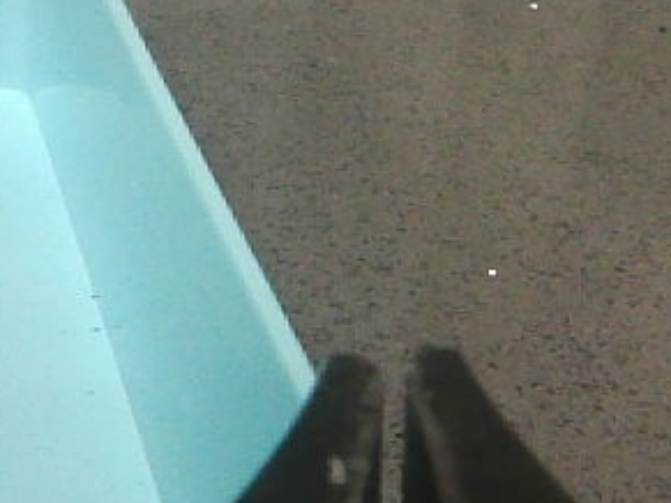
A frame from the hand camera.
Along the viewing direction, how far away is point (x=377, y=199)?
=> Around 17 inches.
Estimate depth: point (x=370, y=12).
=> 22 inches.
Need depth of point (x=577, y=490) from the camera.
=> Approximately 13 inches.
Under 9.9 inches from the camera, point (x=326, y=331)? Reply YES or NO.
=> NO
